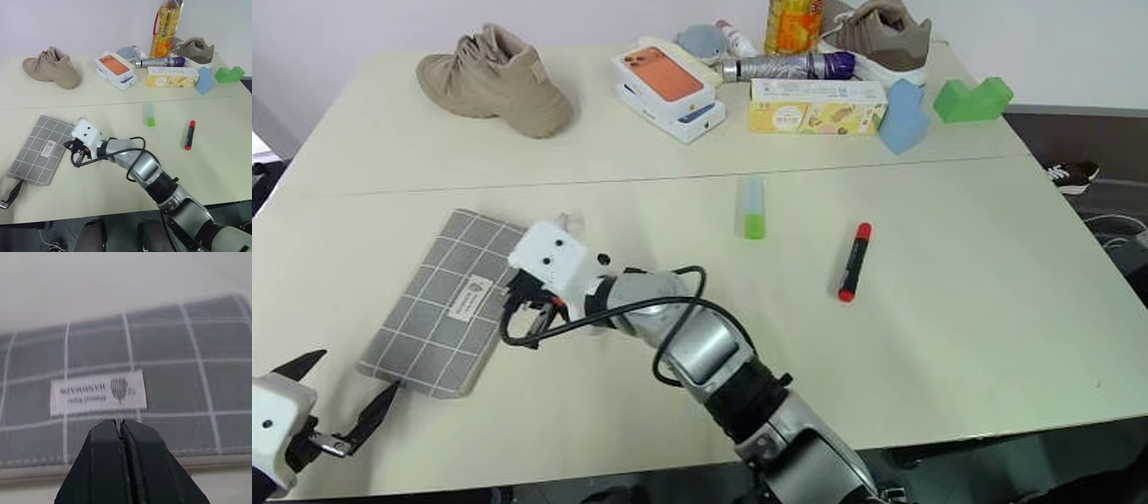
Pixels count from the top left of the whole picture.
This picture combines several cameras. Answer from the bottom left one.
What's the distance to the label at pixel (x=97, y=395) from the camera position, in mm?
The distance between the camera and the label at pixel (x=97, y=395) comes out to 182 mm.
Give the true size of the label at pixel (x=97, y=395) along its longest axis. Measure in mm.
Taking its longest dimension, the label at pixel (x=97, y=395) measures about 55 mm.
